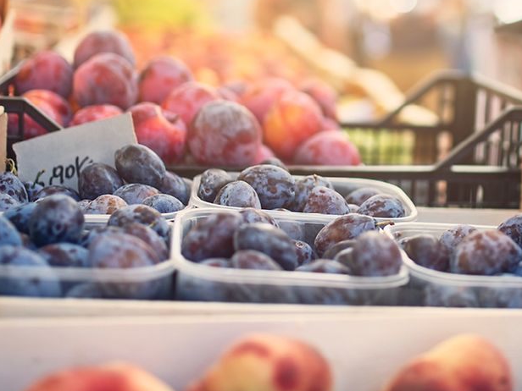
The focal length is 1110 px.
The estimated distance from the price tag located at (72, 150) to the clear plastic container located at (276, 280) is 277 mm.
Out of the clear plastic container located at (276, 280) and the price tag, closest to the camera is the clear plastic container.
